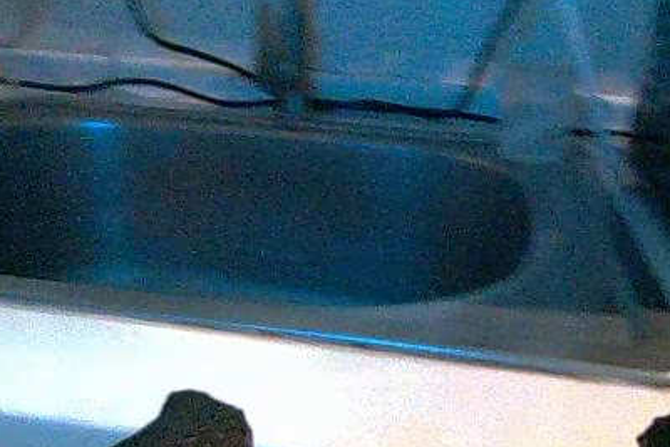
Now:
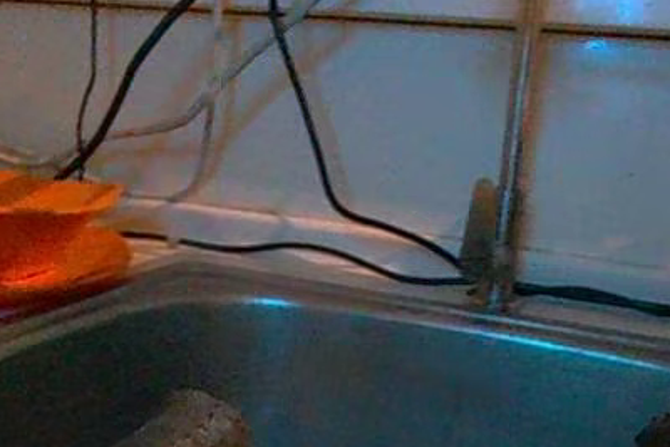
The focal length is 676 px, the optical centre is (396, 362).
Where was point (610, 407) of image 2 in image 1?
[384, 185]
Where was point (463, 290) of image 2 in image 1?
[272, 108]
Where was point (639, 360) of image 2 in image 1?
[400, 145]
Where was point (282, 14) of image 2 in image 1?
out of view
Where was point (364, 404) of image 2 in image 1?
[197, 206]
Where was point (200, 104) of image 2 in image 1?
out of view
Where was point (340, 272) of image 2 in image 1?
[170, 101]
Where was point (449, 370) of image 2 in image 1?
[261, 169]
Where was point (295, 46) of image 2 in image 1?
out of view
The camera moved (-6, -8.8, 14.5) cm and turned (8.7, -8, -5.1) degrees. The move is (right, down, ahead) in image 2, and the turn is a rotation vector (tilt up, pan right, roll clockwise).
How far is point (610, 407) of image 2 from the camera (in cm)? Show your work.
Match in image 1: (384, 185)
Lens distortion: small
Without the rotation = (384, 185) rotated by (-8.7, 8, 5.1) degrees = (489, 294)
Parallax in x = 489 - 610 = -121 px
Pixels from centre = 489 - 396 = 93 px
Depth = (focal length * move right - pixels from centre * move ahead) / parallax = (676 * (-6) - 93 * 14.5) / (-121) = (-4056 - 1348.5) / (-121) = -5404.5 / (-121) = 44.7 cm
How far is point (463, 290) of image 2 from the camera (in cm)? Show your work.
Match in image 1: (272, 108)
Lens distortion: small
Without the rotation = (272, 108) rotated by (-8.7, 8, 5.1) degrees = (388, 217)
Parallax in x = 388 - 463 = -75 px
Pixels from centre = 388 - 396 = -8 px
Depth = (focal length * move right - pixels from centre * move ahead) / parallax = (676 * (-6) - (-8) * 14.5) / (-75) = (-4056 - (-116)) / (-75) = -3940 / (-75) = 52.5 cm
